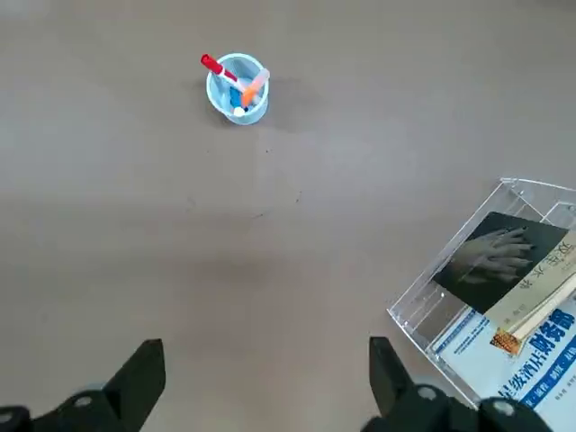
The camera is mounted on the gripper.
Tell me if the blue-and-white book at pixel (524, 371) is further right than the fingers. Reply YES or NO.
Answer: YES
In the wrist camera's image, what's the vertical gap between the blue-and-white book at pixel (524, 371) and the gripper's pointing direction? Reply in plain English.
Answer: In the wrist camera image, the vertical offset of the blue-and-white book at pixel (524, 371) from the gripper's pointing line is 168mm down.
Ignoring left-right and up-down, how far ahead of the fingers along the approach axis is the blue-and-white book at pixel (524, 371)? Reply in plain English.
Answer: The gripper's remaining advance to be level with the blue-and-white book at pixel (524, 371) is 258mm.
